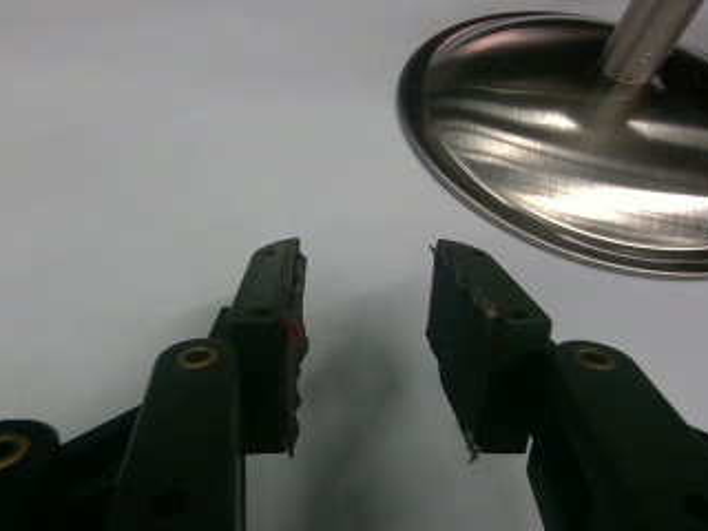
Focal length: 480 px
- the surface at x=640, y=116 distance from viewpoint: 0.172 m
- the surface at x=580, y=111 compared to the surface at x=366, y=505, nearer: the surface at x=366, y=505
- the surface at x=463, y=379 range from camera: 0.081 m
